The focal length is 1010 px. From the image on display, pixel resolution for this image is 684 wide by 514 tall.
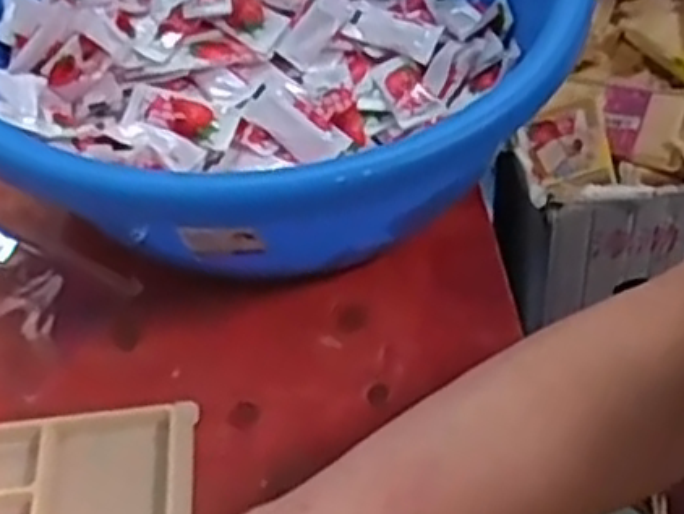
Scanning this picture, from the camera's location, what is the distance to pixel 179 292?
1.691 feet

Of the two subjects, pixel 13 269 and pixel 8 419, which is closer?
pixel 8 419

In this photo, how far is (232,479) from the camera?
455 mm

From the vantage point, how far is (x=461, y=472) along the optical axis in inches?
13.52

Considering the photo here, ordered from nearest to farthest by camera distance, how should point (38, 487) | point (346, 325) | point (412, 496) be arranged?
point (412, 496)
point (38, 487)
point (346, 325)

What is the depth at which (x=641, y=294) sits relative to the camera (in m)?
0.351

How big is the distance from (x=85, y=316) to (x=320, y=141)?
153 millimetres

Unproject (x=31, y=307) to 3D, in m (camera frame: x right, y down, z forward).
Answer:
(-0.153, 0.025, 0.521)

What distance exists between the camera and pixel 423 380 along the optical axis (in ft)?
1.567

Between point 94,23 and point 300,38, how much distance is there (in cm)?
11.1

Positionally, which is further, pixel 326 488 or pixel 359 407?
pixel 359 407

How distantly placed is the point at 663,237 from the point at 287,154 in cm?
31.8

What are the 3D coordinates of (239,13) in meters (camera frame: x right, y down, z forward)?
(-0.058, -0.139, 0.589)

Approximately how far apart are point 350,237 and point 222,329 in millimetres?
85

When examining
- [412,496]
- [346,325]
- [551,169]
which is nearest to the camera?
[412,496]

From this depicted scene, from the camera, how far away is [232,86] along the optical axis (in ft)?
1.848

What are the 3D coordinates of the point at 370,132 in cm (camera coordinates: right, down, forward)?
(1.6, -6.9, 56.5)

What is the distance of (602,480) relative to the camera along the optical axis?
342 mm

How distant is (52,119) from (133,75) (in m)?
0.059

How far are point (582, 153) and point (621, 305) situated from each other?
0.446 m

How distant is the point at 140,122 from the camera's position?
0.546m

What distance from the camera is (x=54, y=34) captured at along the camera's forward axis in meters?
0.543
